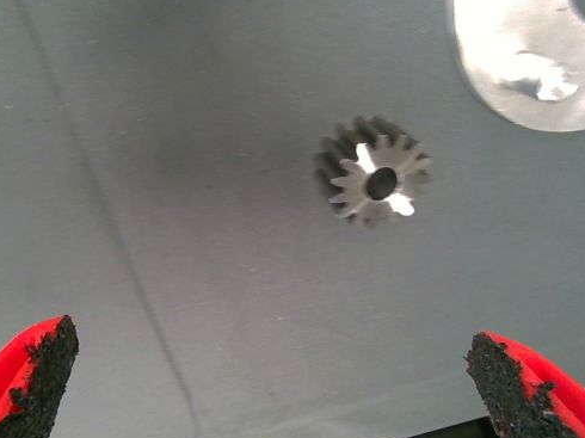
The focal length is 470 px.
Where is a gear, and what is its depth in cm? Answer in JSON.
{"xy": [373, 171], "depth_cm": 18.0}
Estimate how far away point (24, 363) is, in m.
0.078
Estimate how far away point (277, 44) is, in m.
0.174
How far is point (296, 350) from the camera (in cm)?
25.9
